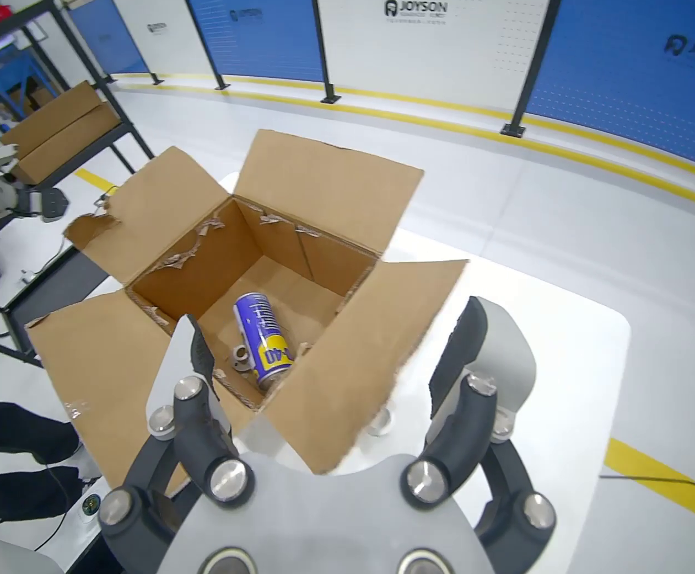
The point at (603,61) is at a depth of 4 feet.
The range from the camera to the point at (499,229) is 4 feet.
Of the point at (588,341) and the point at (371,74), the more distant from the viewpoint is the point at (371,74).
